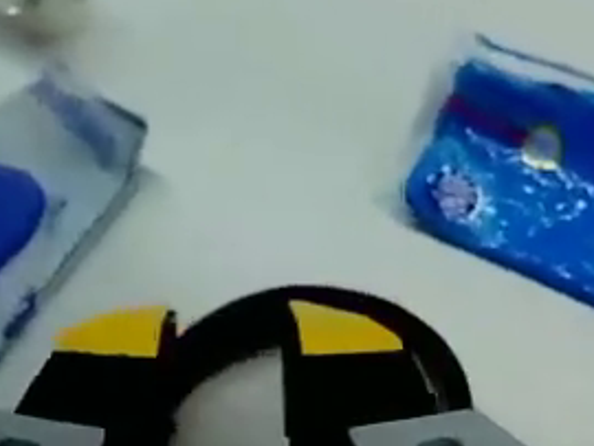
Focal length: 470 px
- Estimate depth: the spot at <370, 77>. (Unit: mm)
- around 213 mm
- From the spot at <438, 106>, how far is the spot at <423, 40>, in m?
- around 0.046 m
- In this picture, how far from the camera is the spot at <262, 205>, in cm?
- around 18.5 cm
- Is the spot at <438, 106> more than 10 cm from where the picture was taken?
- yes
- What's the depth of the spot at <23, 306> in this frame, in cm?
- around 16.2 cm
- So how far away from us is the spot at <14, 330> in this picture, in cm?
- around 16.2 cm
